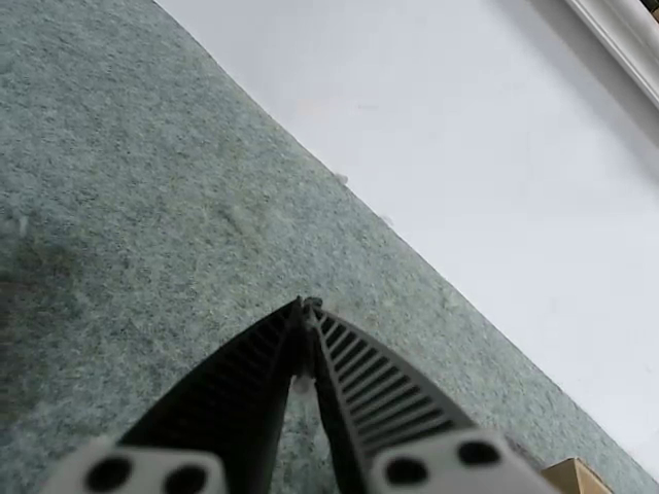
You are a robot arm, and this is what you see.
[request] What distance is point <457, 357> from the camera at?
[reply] The depth is 40 cm.
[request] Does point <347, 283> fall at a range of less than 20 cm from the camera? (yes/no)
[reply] no
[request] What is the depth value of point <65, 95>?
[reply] Close to 28 cm.
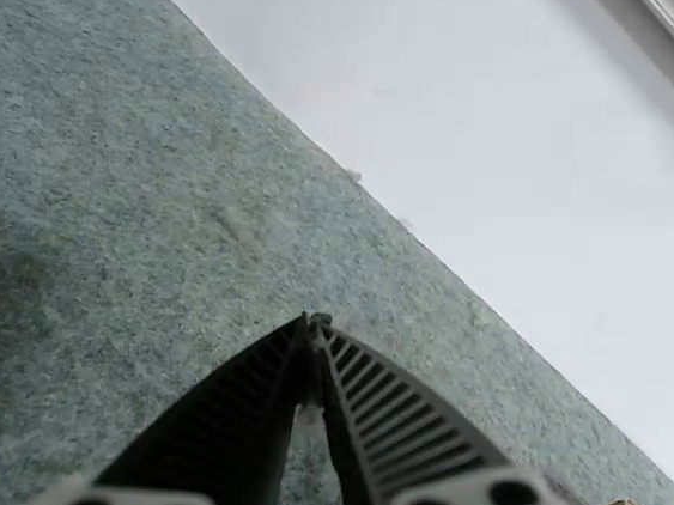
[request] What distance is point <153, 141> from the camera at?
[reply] The depth is 31 cm.
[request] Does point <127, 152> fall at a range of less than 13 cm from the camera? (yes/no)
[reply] no
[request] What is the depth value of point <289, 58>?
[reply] Close to 43 cm.
